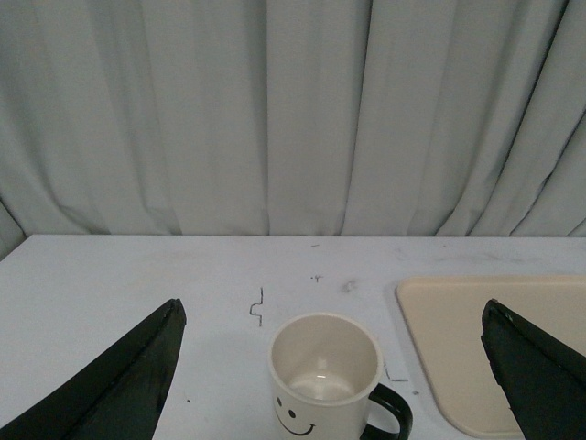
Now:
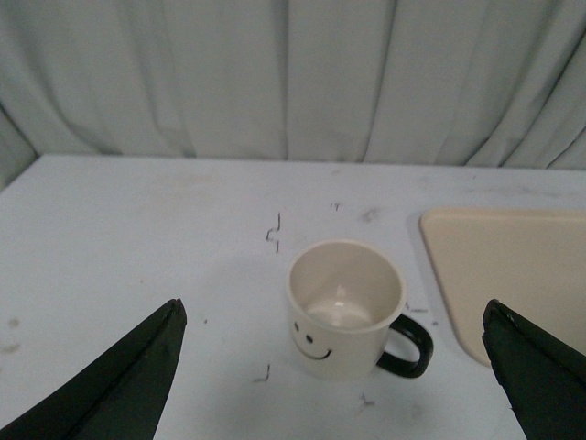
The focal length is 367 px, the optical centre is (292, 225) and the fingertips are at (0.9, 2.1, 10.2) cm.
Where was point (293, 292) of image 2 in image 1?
[275, 366]
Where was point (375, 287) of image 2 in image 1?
[354, 358]
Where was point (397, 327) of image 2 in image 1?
[376, 398]
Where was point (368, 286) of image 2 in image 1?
[347, 357]
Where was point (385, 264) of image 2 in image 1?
[362, 335]
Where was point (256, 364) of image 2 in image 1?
out of view
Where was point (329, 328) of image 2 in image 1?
[311, 402]
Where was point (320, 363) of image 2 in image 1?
[303, 438]
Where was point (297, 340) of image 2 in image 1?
[280, 416]
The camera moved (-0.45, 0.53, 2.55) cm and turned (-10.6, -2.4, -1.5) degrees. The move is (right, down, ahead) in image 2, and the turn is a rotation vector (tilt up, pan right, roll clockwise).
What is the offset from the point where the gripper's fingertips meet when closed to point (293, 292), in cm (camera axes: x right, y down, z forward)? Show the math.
In image 1: (275, 366)
Lens distortion: small
Without the rotation = (275, 366) rotated by (10.6, 2.4, 1.5) degrees = (288, 292)
Parallax in x = 288 − 293 = -5 px, too small to triangulate
Depth ≈ 29.9 cm
Right of the camera = (x − centre x) × depth / focal length = (293 − 292) × 29.9 / 367 = 0.1 cm
Down from the camera = (y − centre y) × depth / focal length = (292 − 225) × 29.9 / 367 = 5.5 cm
From the fingertips = (right, down, depth) − fingertips = (0.1, 5.5, 29.9) − (0.9, 2.1, 10.2) = (-0.8, 3.4, 19.7) cm
Is that point where the fingertips would close? no
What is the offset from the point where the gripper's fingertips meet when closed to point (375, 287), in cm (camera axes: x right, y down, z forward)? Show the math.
In image 1: (354, 358)
Lens distortion: small
Without the rotation = (354, 358) rotated by (10.6, 2.4, 1.5) degrees = (364, 288)
Parallax in x = 364 − 375 = -11 px
Pixels from centre = 364 − 292 = 72 px
Depth = (focal length × move right − pixels from centre × move ahead) / parallax = (367 × (-0.45) − 72 × 2.55) / (-11) = (-165.15 − 183.6) / (-11) = -348.75 / (-11) = 31.7 cm
Right of the camera = (x − centre x) × depth / focal length = (375 − 292) × 31.7 / 367 = 7.2 cm
Down from the camera = (y − centre y) × depth / focal length = (287 − 225) × 31.7 / 367 = 5.4 cm
From the fingertips = (right, down, depth) − fingertips = (7.2, 5.4, 31.7) − (0.9, 2.1, 10.2) = (6.3, 3.3, 21.5) cm
Is that point where the fingertips would close? no
